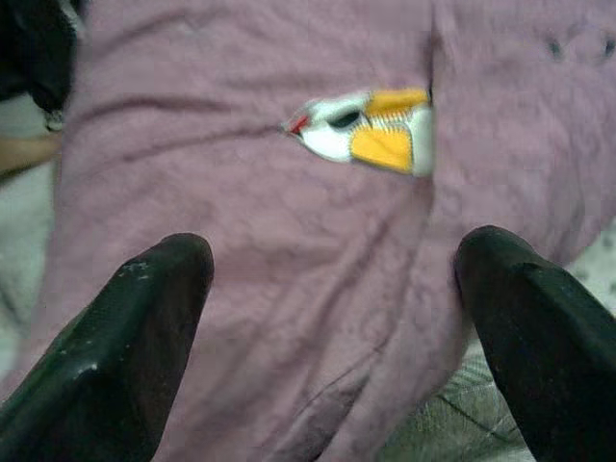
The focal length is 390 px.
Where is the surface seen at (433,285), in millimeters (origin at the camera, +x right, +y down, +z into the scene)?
(33, 14, 104)

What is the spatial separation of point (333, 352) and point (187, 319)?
0.194 ft

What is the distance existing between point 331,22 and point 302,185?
0.17 meters

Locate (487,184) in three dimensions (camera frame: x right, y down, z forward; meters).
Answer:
(0.056, -0.015, 0.124)

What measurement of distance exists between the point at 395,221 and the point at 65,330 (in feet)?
0.46

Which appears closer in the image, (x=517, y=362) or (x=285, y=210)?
(x=517, y=362)

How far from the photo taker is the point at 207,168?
20.6cm

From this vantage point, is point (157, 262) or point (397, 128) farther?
point (397, 128)

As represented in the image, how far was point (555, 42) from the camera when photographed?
202mm

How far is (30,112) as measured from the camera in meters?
0.91

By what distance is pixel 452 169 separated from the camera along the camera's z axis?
132 millimetres

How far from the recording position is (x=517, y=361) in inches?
2.92

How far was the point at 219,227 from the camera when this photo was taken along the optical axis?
0.577ft

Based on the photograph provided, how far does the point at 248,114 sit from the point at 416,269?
161mm

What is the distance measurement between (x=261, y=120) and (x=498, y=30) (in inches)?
5.89

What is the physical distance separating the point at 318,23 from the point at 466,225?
0.790ft

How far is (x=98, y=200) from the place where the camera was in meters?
0.21

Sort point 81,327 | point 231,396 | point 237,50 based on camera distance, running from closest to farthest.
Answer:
point 81,327, point 231,396, point 237,50

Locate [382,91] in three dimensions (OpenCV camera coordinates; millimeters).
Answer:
(44, -84, 236)

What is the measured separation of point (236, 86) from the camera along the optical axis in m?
0.25

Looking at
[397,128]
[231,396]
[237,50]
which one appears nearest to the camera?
[231,396]

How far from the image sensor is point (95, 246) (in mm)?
189

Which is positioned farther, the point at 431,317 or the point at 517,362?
the point at 431,317
